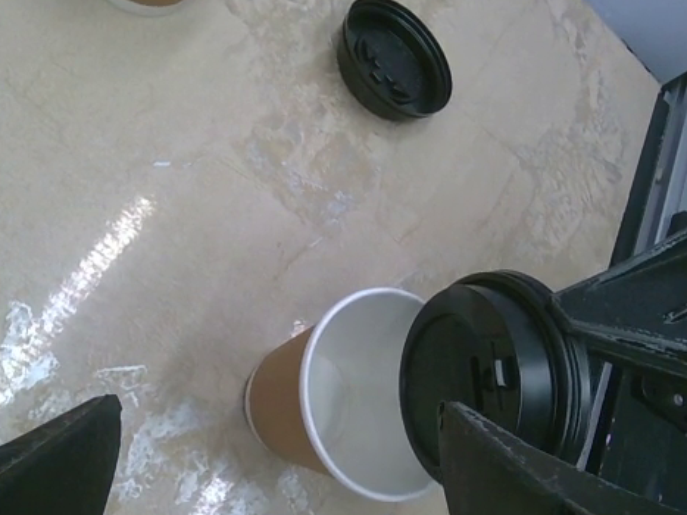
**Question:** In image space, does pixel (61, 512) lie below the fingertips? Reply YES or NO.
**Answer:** YES

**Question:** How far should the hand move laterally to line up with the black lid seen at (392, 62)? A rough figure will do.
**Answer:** right: 7 centimeters

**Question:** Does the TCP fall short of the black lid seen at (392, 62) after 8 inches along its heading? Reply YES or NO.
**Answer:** YES

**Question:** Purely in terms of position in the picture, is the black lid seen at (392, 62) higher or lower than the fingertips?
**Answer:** higher

